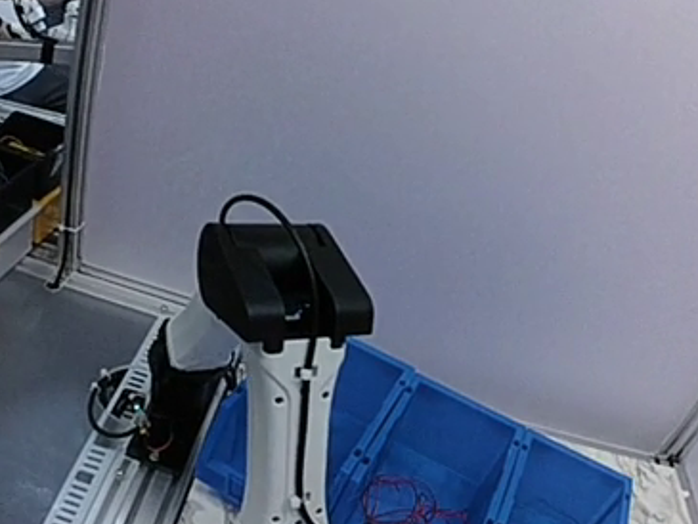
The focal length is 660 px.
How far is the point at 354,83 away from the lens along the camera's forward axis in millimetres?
790

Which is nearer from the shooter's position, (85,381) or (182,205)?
(85,381)

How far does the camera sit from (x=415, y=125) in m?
0.806

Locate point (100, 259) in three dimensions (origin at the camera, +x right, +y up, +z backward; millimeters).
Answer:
(-379, 7, -958)

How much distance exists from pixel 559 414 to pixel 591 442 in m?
0.071

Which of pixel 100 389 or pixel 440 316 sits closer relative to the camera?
pixel 100 389

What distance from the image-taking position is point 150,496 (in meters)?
0.664

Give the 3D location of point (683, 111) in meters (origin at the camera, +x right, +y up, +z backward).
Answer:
(0.419, 0.195, -0.746)

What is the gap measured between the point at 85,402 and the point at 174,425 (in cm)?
12.1

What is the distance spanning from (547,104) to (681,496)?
62.7cm

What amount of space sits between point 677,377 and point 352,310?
2.416 feet

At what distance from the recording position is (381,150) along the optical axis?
0.828 m

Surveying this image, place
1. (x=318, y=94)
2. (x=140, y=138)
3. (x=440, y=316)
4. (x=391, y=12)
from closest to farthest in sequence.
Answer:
(x=391, y=12) → (x=318, y=94) → (x=140, y=138) → (x=440, y=316)

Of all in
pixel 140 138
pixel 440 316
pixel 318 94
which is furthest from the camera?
pixel 440 316

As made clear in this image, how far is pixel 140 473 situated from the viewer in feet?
2.249

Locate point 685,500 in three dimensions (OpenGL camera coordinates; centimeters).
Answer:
(51.6, -36.3, -87.5)

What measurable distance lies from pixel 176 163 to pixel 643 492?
32.34 inches

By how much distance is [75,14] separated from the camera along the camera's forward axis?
2.822 feet

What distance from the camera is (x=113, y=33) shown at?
78.9cm

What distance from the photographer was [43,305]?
86.0 cm

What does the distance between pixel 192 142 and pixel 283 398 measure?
0.524 meters

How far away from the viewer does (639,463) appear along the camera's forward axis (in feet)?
3.042

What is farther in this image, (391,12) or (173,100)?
(173,100)
